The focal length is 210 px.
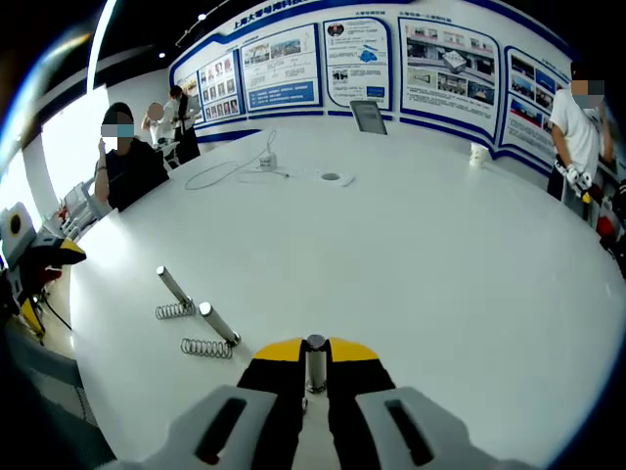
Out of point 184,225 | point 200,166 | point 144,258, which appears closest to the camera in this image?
point 144,258

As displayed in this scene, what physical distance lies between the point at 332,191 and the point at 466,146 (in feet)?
6.300

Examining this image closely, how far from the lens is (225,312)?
190 mm

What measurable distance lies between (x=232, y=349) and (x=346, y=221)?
22.5cm

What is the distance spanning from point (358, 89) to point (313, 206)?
1.985 metres

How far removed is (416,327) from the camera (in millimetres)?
166

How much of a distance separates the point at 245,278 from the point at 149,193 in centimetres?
58.9

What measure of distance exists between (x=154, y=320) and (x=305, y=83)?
247.7 centimetres

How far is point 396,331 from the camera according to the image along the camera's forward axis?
0.545ft

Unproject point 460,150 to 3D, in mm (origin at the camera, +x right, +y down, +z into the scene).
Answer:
(1375, -876, 1479)

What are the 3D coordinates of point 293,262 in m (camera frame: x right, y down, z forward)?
(-0.027, 0.025, 0.241)

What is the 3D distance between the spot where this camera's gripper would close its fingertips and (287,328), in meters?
0.063

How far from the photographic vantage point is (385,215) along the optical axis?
12.08 inches

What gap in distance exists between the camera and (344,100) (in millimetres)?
1764

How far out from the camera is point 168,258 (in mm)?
256

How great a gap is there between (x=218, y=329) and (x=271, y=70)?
2791 mm

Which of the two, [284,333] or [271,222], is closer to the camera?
[284,333]

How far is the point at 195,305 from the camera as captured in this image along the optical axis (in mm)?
196

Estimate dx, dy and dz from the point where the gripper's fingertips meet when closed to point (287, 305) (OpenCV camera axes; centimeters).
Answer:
(-3.4, 0.2, 7.1)

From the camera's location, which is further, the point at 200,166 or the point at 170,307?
the point at 200,166

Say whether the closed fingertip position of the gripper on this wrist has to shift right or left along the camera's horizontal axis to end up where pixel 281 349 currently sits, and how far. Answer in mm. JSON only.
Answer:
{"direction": "left", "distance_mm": 22}

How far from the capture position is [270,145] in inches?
28.07

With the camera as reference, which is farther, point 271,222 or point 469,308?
point 271,222

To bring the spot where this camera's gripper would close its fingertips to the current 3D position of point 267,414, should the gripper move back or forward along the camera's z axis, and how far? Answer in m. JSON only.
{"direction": "back", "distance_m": 0.080}

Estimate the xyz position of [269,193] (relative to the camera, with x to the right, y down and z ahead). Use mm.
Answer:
(-92, -94, 387)

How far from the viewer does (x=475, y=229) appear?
0.272 metres

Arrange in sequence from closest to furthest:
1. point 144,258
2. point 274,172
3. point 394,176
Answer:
1. point 144,258
2. point 394,176
3. point 274,172
